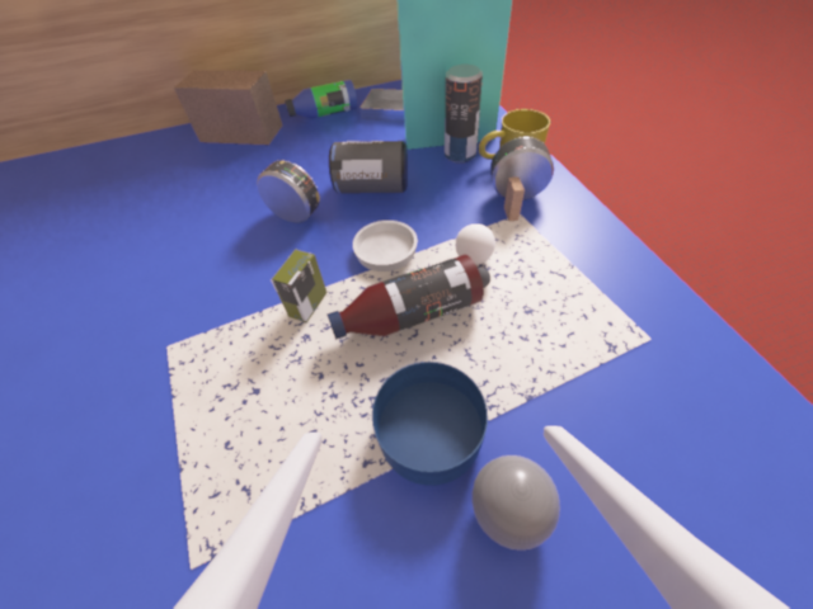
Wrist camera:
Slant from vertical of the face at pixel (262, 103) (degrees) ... 1
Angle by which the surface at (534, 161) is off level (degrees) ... 90
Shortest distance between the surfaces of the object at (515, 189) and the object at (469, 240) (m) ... 0.065
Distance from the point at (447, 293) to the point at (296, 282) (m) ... 0.163
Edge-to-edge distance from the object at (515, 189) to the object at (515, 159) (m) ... 0.013
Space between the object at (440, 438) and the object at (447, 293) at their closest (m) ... 0.056
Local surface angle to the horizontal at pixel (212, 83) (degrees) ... 2
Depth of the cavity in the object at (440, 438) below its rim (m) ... 0.038
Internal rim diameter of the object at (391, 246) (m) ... 0.078
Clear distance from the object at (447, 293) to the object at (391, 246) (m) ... 0.046
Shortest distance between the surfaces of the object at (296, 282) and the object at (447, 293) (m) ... 0.035
